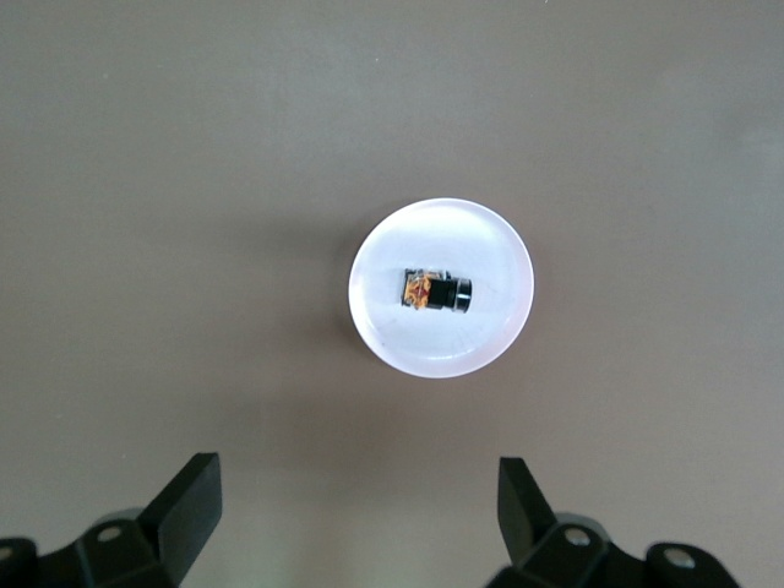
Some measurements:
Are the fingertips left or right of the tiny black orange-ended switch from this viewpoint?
left
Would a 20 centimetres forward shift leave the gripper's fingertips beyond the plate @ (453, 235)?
No
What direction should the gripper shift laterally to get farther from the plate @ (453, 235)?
left
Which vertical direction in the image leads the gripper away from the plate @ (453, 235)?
down
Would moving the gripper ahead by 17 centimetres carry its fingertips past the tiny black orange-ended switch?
No
